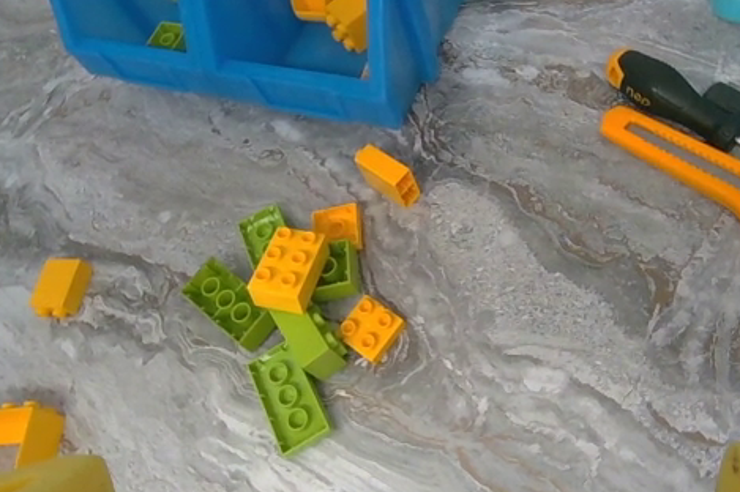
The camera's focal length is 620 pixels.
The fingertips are 10 inches off the table.
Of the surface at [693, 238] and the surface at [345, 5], the surface at [345, 5] is higher.
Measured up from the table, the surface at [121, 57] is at 2 inches.
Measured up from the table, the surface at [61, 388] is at 0 inches.
